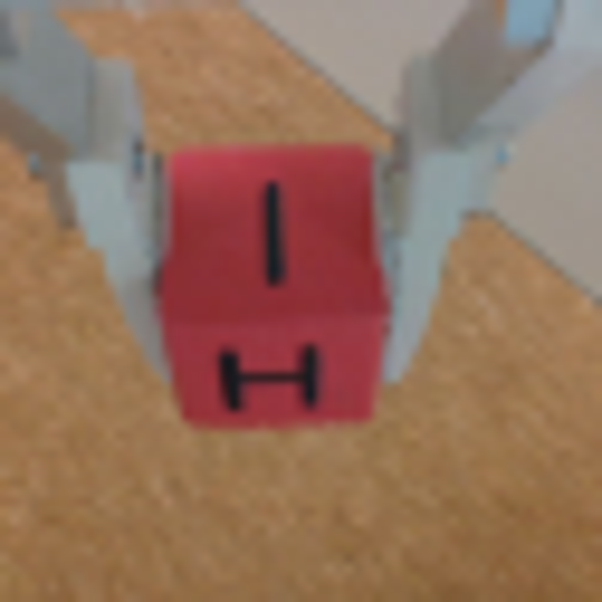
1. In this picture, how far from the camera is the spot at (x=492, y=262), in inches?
Depth: 17.3 in.
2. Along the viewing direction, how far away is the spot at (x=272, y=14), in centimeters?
It's 46.4 cm away.
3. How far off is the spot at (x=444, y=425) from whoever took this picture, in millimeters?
About 402 mm.
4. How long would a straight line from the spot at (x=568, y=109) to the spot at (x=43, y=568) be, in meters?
Close to 0.267 m.
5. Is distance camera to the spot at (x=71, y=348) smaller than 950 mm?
Yes
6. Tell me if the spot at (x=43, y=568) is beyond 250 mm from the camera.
Yes
